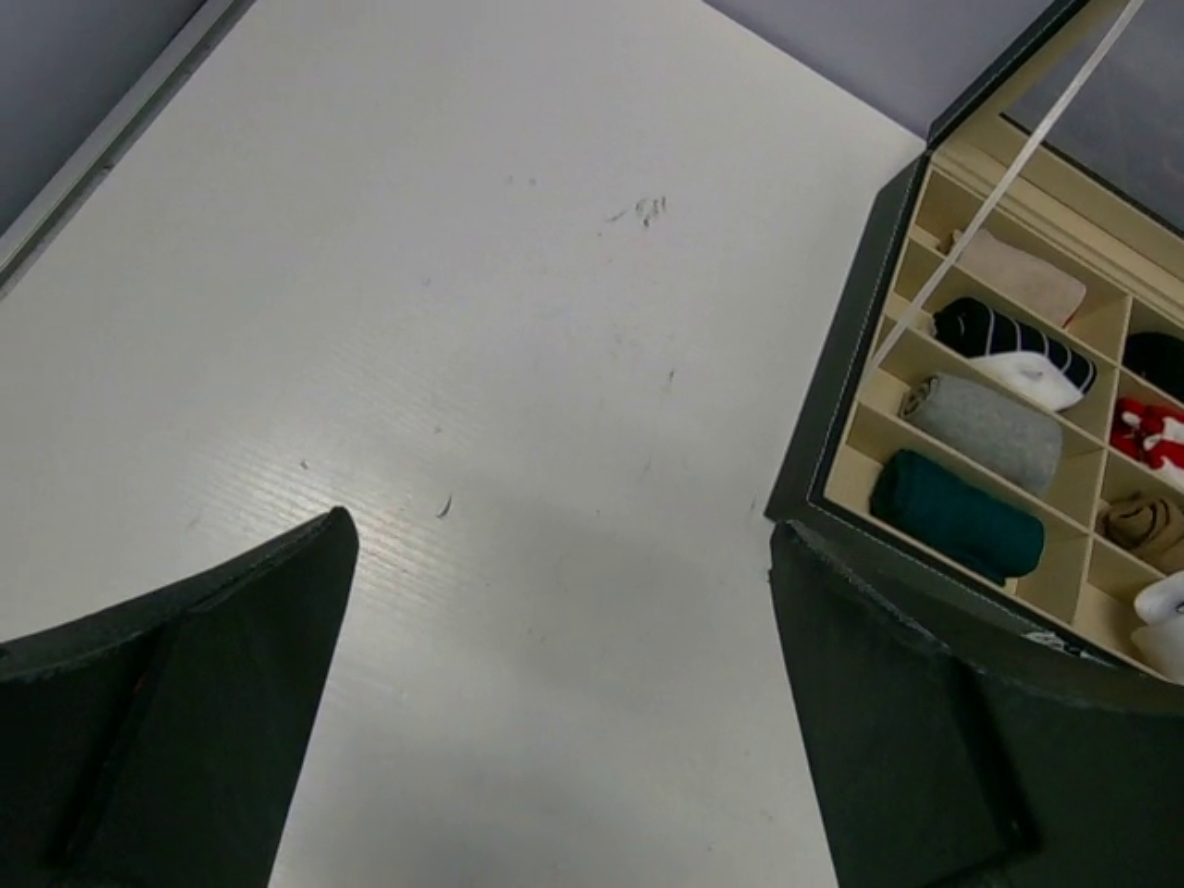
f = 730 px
The way the white sock seen at (1029, 374) must go, vertically in the frame, to land at the teal roll seen at (992, 537) is down.
Horizontal centring requires the teal roll seen at (992, 537) to move toward the left.
